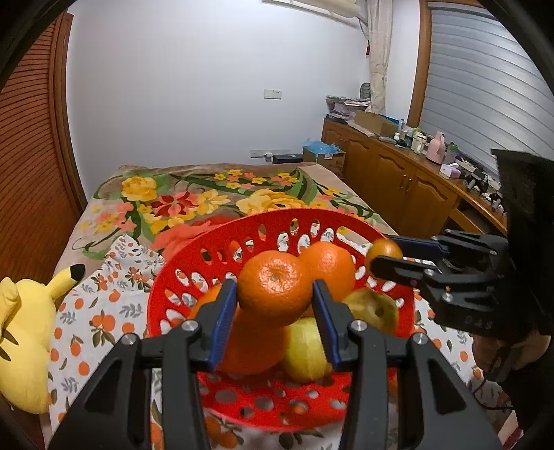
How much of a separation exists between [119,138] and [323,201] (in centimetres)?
182.3

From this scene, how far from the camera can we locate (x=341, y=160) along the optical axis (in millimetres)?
1785

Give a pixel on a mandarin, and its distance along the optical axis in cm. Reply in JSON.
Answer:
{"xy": [274, 288], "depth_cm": 10.6}

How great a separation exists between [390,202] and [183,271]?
156.3cm

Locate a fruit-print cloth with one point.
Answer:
(80, 332)

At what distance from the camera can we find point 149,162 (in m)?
1.685

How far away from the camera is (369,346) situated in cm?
6.4

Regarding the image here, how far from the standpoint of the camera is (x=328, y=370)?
0.160 meters

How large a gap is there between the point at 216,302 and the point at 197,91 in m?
1.927

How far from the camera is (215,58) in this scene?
4.273ft

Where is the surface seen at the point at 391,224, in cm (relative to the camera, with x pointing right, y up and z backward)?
(87.7, 3.9, -143.6)

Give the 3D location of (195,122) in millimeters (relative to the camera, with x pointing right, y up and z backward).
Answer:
(-706, 957, -1626)

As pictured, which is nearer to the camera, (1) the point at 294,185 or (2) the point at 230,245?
(2) the point at 230,245

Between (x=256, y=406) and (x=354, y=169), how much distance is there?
1.871 m

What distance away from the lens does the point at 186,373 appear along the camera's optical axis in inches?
2.07

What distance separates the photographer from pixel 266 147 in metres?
2.036

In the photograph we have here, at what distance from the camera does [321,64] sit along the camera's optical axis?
5.205ft

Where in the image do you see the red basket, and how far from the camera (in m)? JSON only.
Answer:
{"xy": [242, 404], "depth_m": 0.112}

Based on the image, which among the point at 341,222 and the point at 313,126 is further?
the point at 313,126

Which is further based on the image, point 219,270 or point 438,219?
point 438,219
